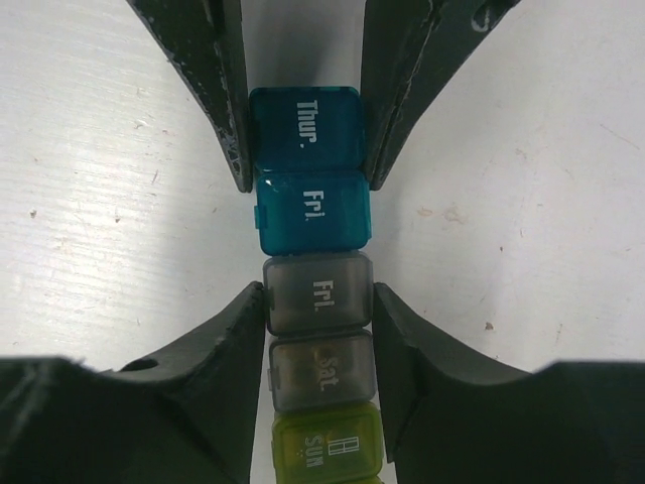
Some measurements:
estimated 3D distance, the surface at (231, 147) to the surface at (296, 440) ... 10.1 centimeters
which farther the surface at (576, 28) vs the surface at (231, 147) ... the surface at (576, 28)
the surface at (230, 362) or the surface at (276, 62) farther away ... the surface at (276, 62)
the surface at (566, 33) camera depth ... 17.3 centimeters
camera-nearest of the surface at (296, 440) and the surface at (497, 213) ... the surface at (296, 440)
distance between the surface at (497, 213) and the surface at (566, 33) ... 8.6 centimeters
